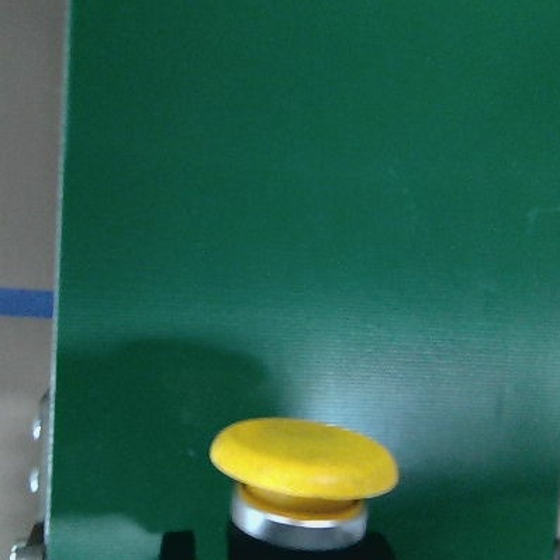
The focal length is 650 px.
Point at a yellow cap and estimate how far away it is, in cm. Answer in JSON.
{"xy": [304, 469], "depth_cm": 13.4}
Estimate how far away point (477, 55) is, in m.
0.18
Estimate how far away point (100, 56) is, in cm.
16.9
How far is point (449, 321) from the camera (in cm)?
18.6
